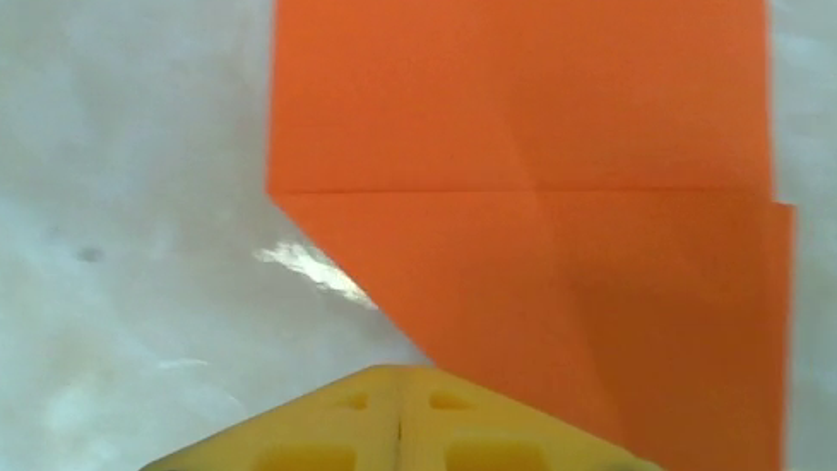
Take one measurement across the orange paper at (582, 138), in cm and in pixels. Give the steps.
Physical size ≈ 10.8 cm
Edge pixels: (271, 138), (767, 138)
Size in the image = 767 - 271 = 496 px
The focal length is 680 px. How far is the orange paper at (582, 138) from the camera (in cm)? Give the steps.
Distance from the camera = focal length * physical size / size in the image = 680 * 10.8 / 496 = 14.8 cm
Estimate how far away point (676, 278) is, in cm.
13.6
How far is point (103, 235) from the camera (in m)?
0.148
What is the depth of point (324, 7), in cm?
15.8
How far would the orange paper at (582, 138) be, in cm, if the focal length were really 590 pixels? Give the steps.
Distance from the camera = focal length * physical size / size in the image = 590 * 10.8 / 496 = 12.8 cm
